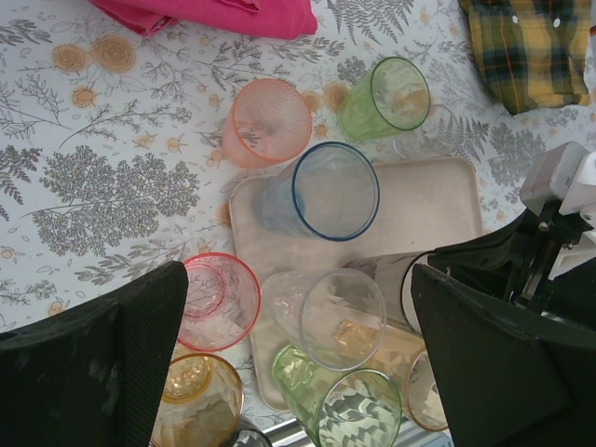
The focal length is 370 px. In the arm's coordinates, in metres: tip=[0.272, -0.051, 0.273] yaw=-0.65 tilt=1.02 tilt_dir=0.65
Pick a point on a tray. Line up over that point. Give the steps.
Tray: pixel (429, 209)
Spot straight below the gripper: (203, 263)
Gap right in the picture: about 0.317 m
Gap up in the picture: about 0.075 m
Picture right, in the arm's axes = (cos(yaw), sin(yaw)) = (cos(-0.65), sin(-0.65)) = (0.796, -0.605)
Picture up, in the arm's axes = (-sin(yaw), cos(yaw)) = (0.605, 0.796)
Move = gap right * picture right + gap up * picture up = 0.317 * (0.796, -0.605) + 0.075 * (0.605, 0.796) = (0.298, -0.132) m
Goal = tip + move = (0.272, -0.051) + (0.298, -0.132) = (0.570, -0.183) m
Distance to move = sqrt(0.298^2 + (-0.132)^2) = 0.326 m
Lined up before the move (within 0.02 m)? 0.326 >= 0.02, so no
